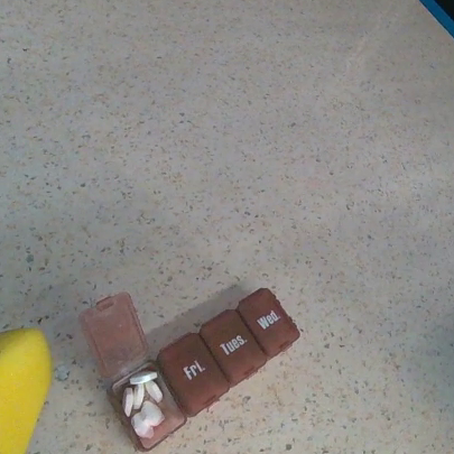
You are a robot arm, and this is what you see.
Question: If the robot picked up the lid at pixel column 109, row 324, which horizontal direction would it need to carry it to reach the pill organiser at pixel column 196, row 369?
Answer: Right

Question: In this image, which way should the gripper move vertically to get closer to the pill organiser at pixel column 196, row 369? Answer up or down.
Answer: Down

